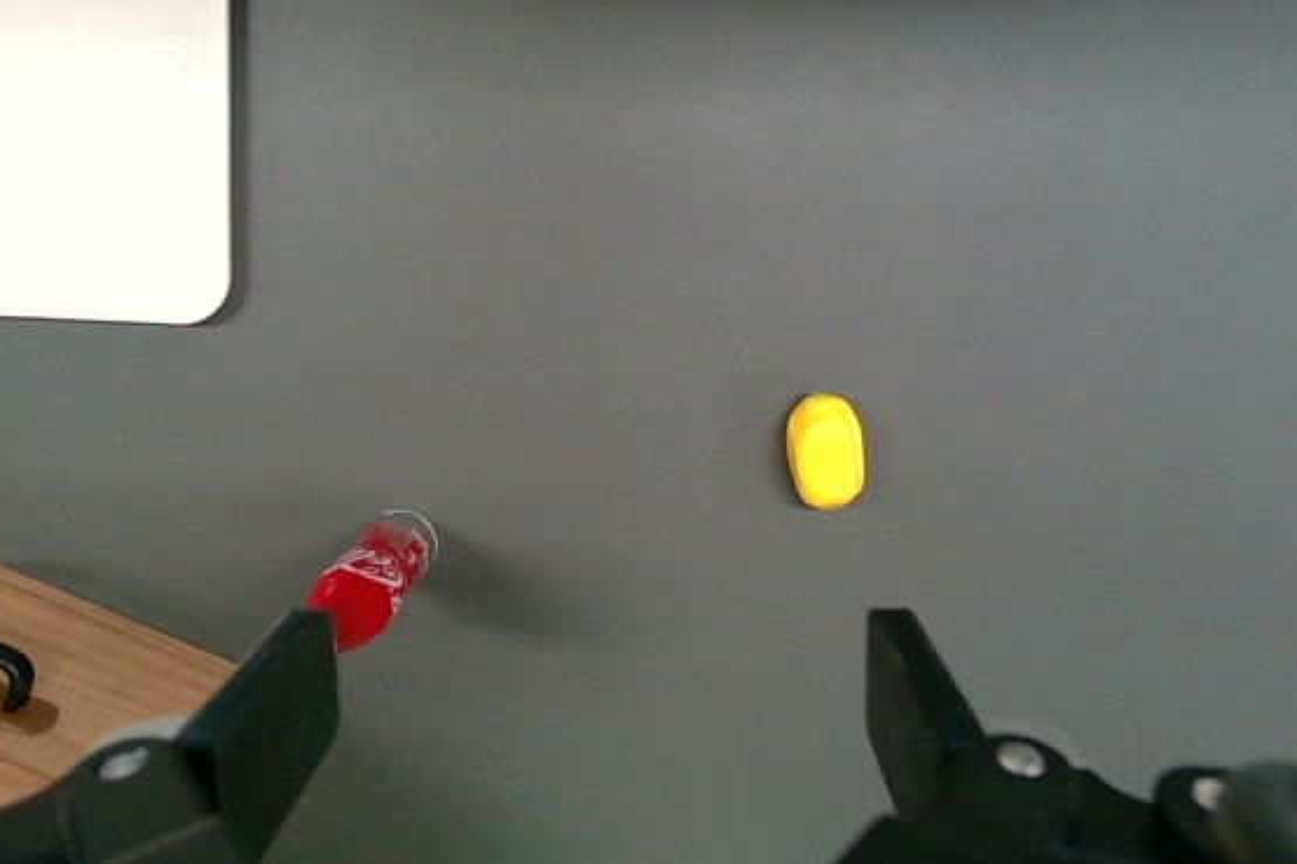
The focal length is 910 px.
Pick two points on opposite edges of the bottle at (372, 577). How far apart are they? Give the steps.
Actual span ~ 4.9 cm
Edge pixels: (346, 552), (400, 603)
Span in the image = sqrt((400 - 346)**2 + (603 - 552)**2) = 74 px
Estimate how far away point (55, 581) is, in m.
0.671
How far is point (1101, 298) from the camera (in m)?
0.636
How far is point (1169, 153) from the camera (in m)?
0.625
